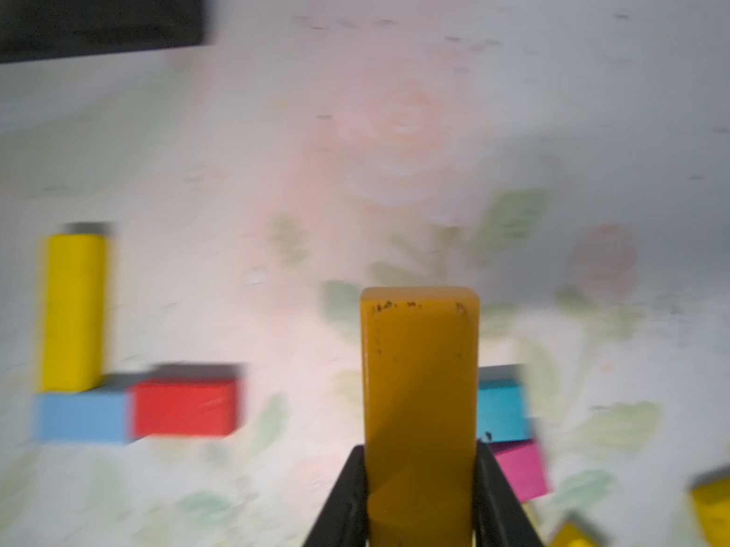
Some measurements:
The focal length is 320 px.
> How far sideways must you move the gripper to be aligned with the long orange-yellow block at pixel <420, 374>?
0.2cm right.
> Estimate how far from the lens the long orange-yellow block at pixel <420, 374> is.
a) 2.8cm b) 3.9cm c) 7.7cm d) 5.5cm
c
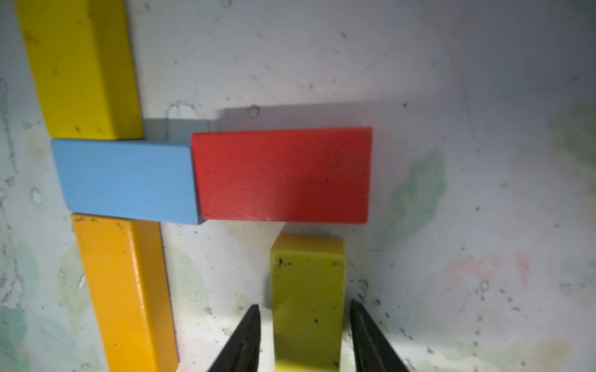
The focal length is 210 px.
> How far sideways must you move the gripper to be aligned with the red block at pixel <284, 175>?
0.6cm left.
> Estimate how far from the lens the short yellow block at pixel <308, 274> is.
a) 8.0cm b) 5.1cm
a
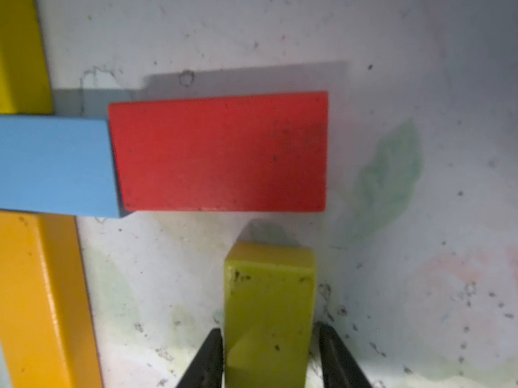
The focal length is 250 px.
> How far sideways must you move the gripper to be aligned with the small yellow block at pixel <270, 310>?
0.2cm right.
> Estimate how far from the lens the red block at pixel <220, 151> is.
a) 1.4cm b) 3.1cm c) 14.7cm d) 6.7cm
d
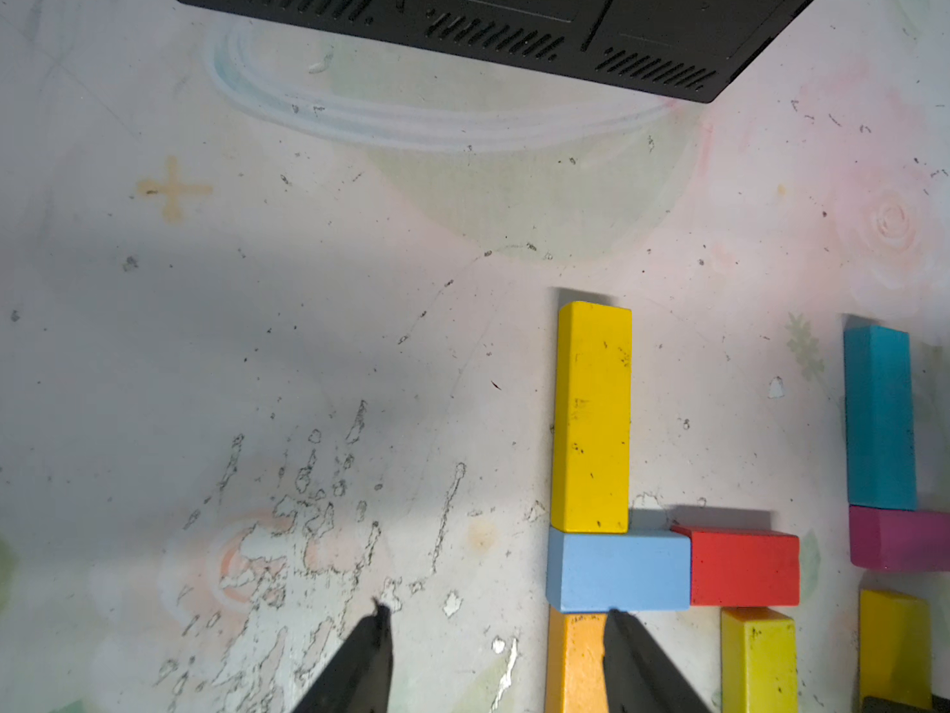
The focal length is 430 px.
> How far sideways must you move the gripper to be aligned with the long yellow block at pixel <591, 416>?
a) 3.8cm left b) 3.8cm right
b
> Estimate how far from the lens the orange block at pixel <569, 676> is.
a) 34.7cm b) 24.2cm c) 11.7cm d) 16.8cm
d
